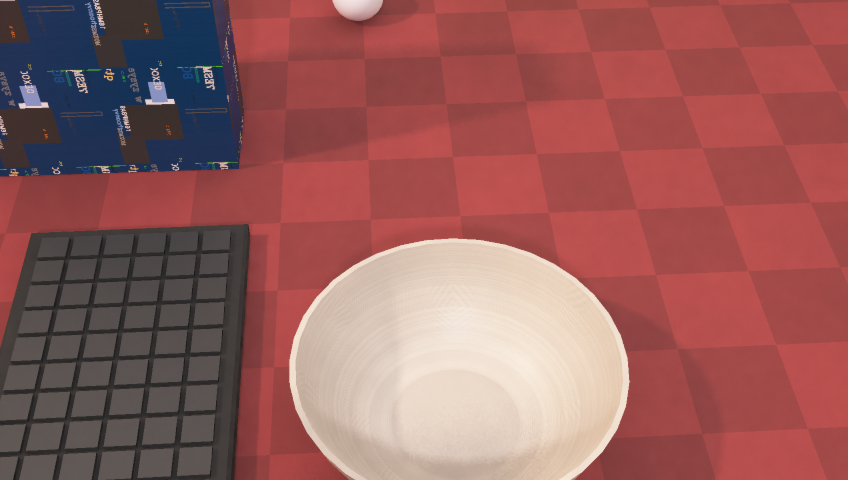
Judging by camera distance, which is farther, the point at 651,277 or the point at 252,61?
the point at 252,61

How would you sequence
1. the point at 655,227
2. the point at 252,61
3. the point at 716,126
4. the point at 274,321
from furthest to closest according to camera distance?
the point at 252,61
the point at 716,126
the point at 655,227
the point at 274,321

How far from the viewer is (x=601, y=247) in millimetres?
647

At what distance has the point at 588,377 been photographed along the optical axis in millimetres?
540

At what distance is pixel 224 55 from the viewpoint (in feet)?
2.11

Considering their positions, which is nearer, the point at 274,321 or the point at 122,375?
the point at 122,375

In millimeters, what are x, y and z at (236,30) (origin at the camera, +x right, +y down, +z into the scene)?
(-143, -160, 804)

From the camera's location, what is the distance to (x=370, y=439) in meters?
0.54

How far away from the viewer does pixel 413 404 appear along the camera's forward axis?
560 millimetres

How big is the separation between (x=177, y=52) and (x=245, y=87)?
13.1cm

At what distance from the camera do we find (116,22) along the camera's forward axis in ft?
2.00

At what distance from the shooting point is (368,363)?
0.56 m

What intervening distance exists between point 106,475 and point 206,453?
0.05 m

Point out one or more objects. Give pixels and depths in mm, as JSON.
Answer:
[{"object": "bowl", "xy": [458, 367], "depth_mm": 577}]

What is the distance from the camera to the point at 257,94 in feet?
2.46

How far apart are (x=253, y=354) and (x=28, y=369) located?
0.12 metres

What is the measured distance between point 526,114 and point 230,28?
0.690 ft

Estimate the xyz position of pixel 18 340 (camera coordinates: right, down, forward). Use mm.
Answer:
(-220, 54, 571)
